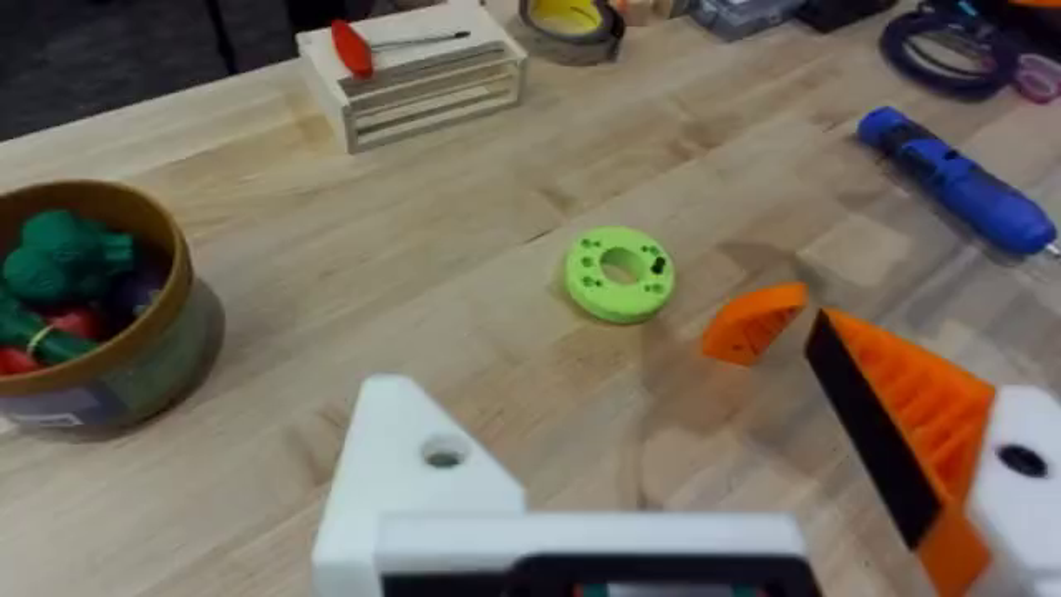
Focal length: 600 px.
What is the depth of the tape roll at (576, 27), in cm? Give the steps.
Physical size ~ 10.8 cm
Opposite edges: (526, 32), (624, 32)
Size in pixels = 624 - 526 = 98 px
Depth = focal length * physical size / size in pixels = 600 * 10.8 / 98 = 66.1 cm
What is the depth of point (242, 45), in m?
1.989
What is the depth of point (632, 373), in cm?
45.2
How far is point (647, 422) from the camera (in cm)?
43.2
